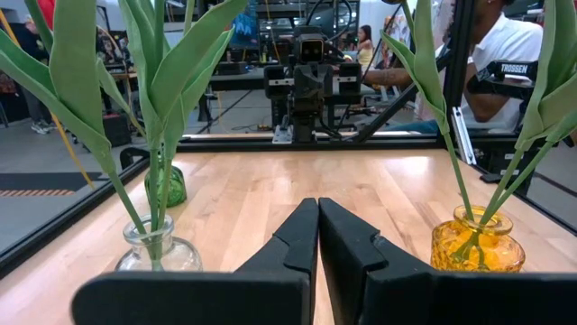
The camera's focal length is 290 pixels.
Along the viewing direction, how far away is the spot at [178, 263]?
Relative to the camera, the spot at [178, 263] sits at a depth of 22.2cm.
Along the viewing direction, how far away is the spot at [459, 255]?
Relative to the camera, the spot at [459, 255] sits at a depth of 26.1cm.
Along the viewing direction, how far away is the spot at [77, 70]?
Relative to the camera, the spot at [77, 70] sits at a depth of 13.5cm.
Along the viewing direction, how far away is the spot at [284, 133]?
Relative to the camera, the spot at [284, 133] sits at a depth of 82.9cm.
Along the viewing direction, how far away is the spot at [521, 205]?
Relative to the camera, the spot at [521, 205] sits at a depth of 47.5cm.
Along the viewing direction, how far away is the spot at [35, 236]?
Relative to the camera, the spot at [35, 236] sits at a depth of 40.3cm.
